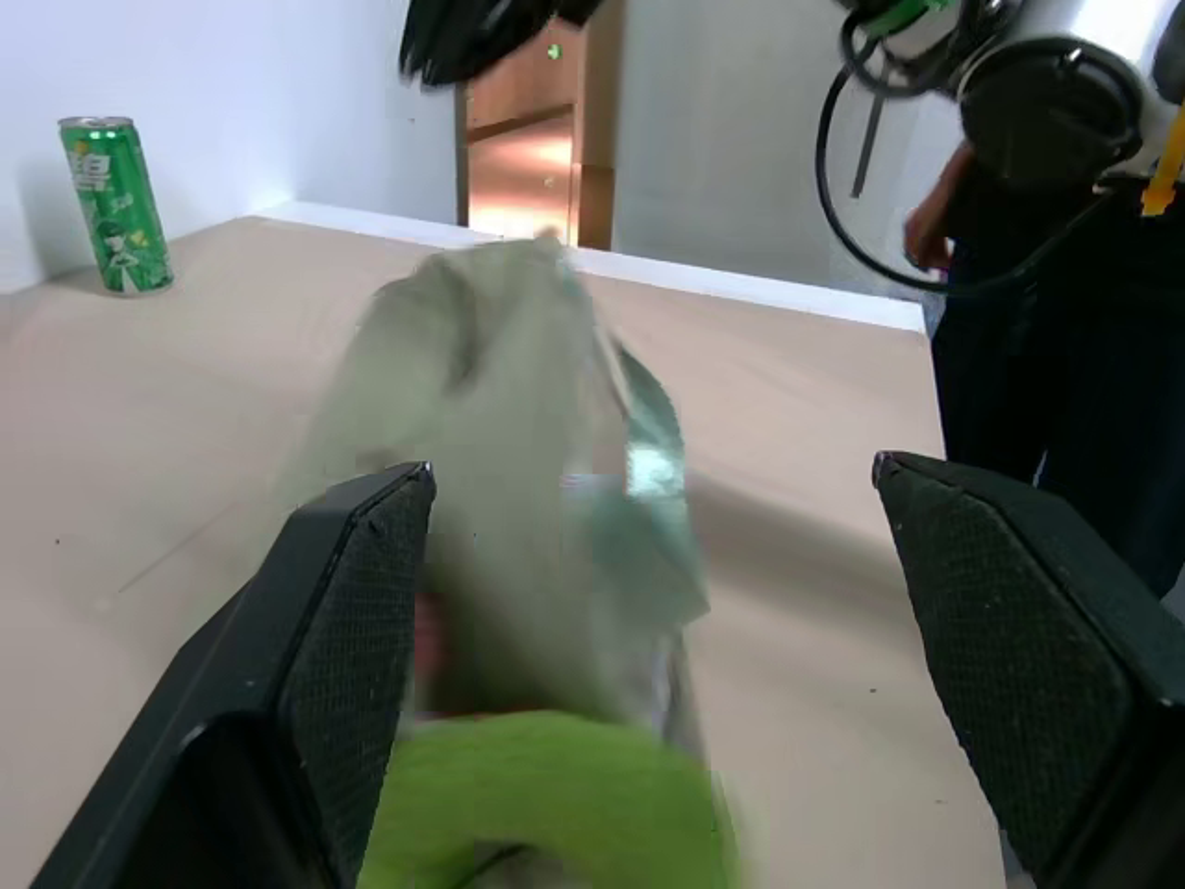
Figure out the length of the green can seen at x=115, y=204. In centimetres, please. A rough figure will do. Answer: Looks like 14 centimetres.
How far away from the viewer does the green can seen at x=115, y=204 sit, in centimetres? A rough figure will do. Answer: Looks like 59 centimetres.
